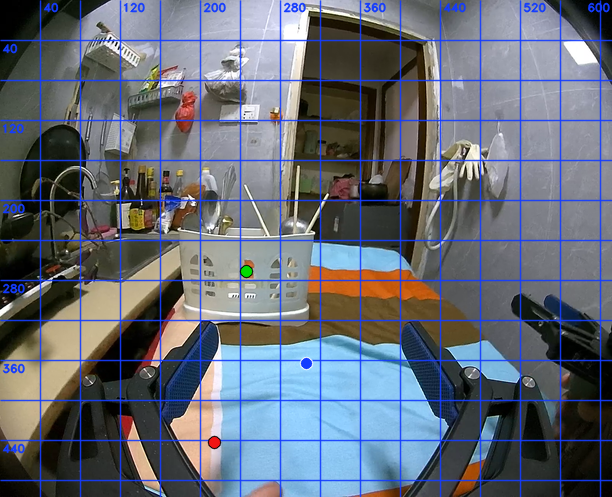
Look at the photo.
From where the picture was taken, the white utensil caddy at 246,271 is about twenty-eight centimetres away.
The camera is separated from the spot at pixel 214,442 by thirteen centimetres.
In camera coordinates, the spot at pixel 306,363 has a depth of twenty-three centimetres.
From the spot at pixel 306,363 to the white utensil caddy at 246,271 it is thirteen centimetres.
